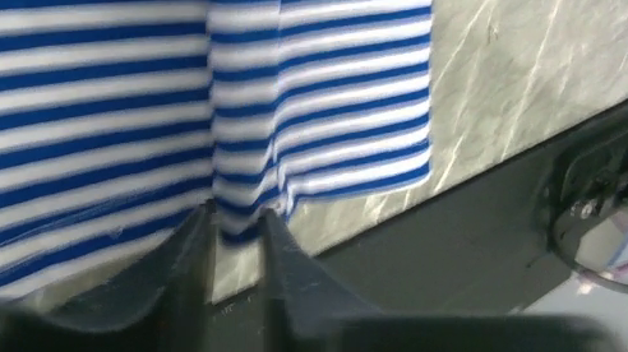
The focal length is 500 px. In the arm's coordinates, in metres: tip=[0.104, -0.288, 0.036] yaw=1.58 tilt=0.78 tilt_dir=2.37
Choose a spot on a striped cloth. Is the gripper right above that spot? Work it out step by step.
Striped cloth: at (106, 38)
Where the gripper would land: (213, 199)
Gap right in the picture ≈ -0.029 m
Gap up in the picture ≈ 0.052 m
Picture right, in the arm's axes = (cos(yaw), sin(yaw)) = (cos(1.58), sin(1.58)) = (-0.009, 1.000)
Picture up, in the arm's axes = (-sin(yaw), cos(yaw)) = (-1.000, -0.009)
Move = gap right × picture right + gap up × picture up = -0.029 × (-0.009, 1.000) + 0.052 × (-1.000, -0.009) = (-0.052, -0.029) m
Goal = tip + move = (0.104, -0.288) + (-0.052, -0.029) = (0.052, -0.317) m
Length of the move = √((-0.052)² + (-0.029)²) = 0.060 m
Lined up (within 0.02 m)? 0.060 ≥ 0.02, so no
